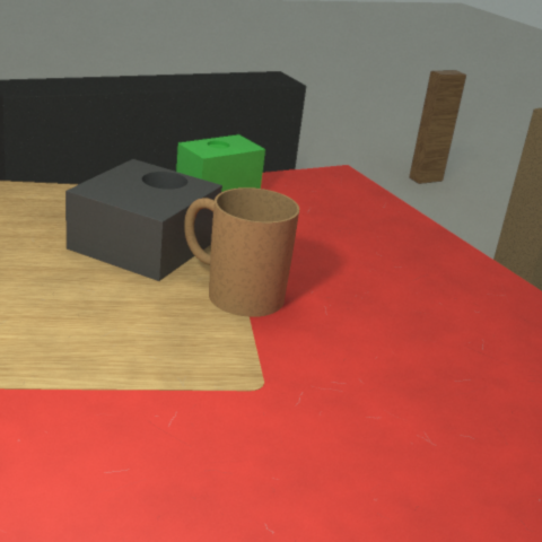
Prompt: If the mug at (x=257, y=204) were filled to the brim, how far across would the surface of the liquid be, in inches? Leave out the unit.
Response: 3.0

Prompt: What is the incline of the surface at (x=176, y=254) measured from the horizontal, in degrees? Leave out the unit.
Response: 90

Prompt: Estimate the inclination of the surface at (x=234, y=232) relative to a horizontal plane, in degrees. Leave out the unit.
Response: 89

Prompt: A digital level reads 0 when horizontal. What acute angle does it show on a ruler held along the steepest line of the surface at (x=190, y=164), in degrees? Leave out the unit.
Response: 90

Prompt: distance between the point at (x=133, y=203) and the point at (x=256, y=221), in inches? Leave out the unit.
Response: 6.1

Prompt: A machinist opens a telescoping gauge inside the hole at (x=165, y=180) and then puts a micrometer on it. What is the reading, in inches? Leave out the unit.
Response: 2.0

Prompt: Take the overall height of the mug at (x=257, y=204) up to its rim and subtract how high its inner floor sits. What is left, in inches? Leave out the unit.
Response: 3.9

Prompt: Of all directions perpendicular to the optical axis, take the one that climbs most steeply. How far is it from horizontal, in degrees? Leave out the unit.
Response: 62

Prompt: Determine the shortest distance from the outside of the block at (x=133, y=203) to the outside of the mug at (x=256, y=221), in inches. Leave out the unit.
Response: 0.2

